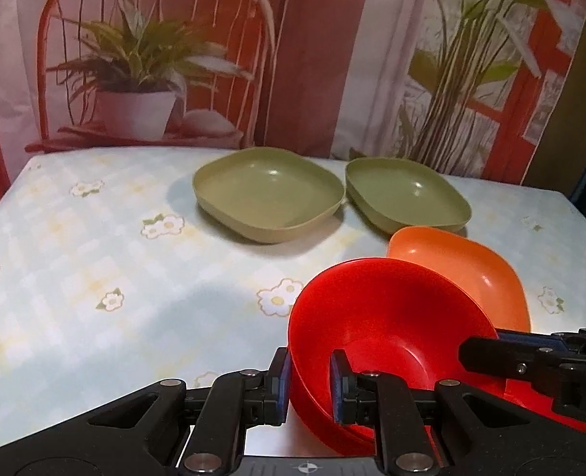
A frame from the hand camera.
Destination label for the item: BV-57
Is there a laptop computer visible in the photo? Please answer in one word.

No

how far away is the surface at (476, 165) from the surface at (51, 124)
I need it in centimeters. No need to be exact.

74 cm

How far would I have to move to get from the surface at (235, 127) to the table at pixel (75, 283) in a straight line? I need it in centimeters. No need to be exact.

36 cm

Distance, the surface at (470, 62) to the surface at (228, 224)? I need it in centimeters. No need to be exact.

43 cm

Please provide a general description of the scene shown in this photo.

Several plastic bowls or cups in red, orange and muted green rest on a pale surface with a floral pattern. Black gripper parts extend into the lower portion of the view. The background shows leafy plants, one of them in a white pot, together with red elements.

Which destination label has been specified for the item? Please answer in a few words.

BV-57

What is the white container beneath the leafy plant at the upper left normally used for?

It is normally used for holding a growing plant.

